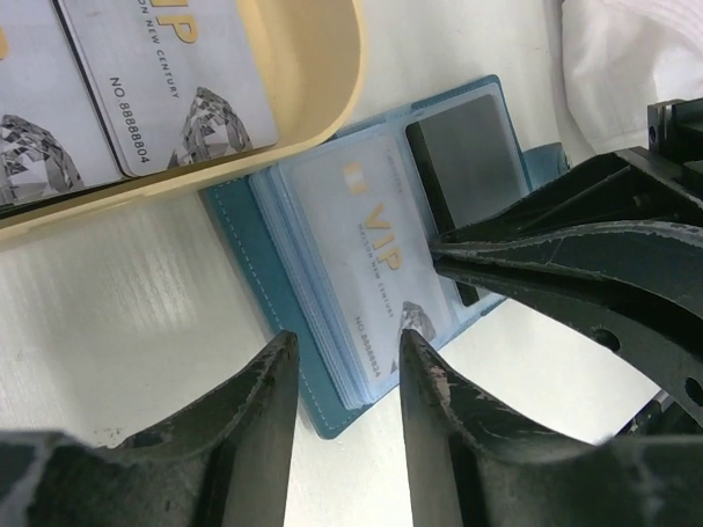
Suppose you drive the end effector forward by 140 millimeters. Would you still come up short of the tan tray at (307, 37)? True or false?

false

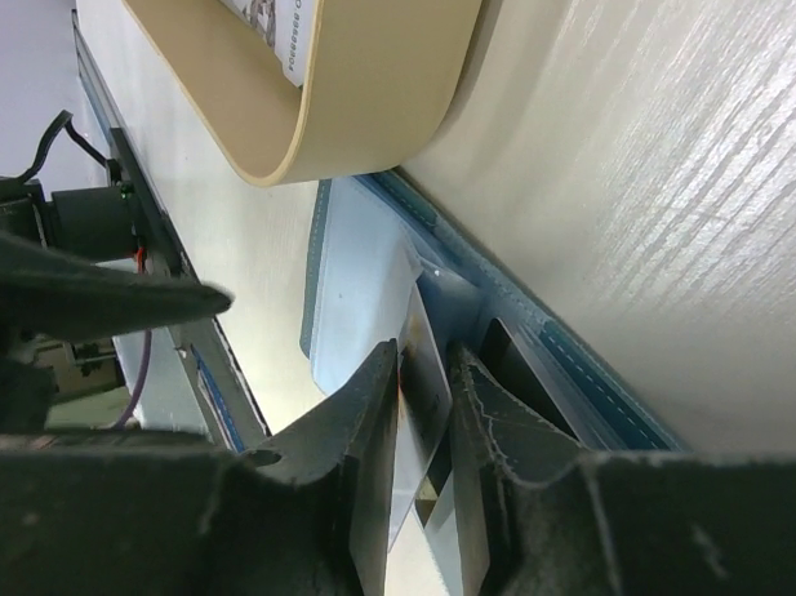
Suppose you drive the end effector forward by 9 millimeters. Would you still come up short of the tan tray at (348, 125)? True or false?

true

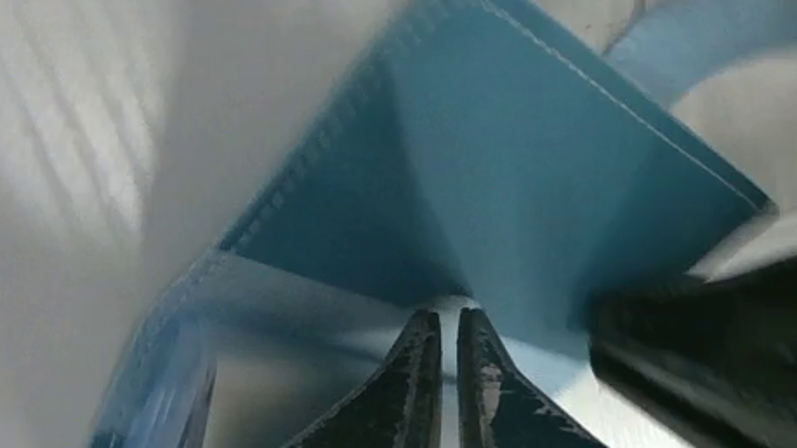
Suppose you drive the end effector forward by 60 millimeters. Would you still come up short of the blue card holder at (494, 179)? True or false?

false

